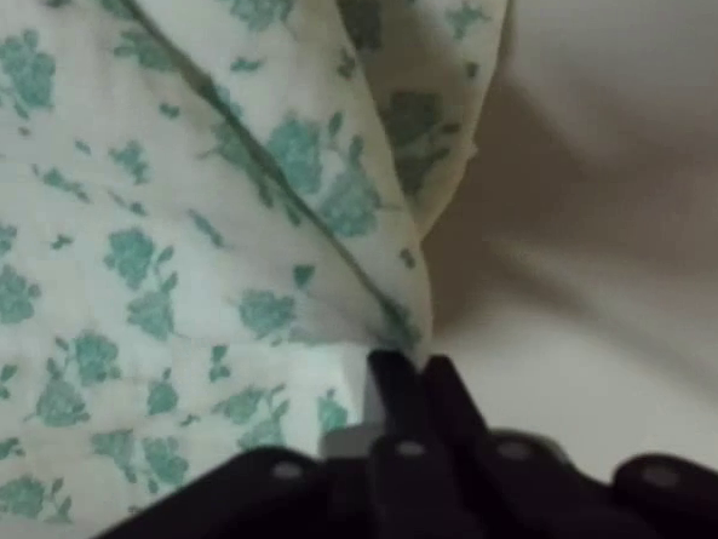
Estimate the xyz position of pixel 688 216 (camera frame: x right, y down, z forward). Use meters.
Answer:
(0.086, -0.014, 0.249)

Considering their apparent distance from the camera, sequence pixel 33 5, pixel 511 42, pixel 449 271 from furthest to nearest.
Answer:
pixel 449 271
pixel 511 42
pixel 33 5

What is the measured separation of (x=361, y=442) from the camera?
142mm

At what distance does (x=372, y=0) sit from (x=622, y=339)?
0.431ft

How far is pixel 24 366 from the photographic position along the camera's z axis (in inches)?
8.65

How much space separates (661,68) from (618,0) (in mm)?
21

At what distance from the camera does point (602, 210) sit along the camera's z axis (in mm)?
245

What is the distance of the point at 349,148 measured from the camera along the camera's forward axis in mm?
168

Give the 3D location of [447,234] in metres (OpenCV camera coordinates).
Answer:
(0.023, -0.009, 0.242)

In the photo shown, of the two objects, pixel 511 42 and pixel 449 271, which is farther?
pixel 449 271

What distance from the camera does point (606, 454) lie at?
28.9 cm

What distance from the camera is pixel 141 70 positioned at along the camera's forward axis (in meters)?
0.17

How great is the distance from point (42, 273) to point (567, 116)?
0.14m

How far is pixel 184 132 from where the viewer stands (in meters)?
0.17

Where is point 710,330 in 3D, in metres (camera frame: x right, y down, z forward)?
(0.099, 0.018, 0.268)

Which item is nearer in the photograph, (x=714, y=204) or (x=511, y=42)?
(x=511, y=42)

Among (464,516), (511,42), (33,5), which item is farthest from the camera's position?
(511,42)

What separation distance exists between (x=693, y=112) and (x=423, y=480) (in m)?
0.16

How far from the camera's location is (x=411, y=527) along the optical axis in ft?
0.33

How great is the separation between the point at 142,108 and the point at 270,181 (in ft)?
0.09

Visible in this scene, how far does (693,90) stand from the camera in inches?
9.23
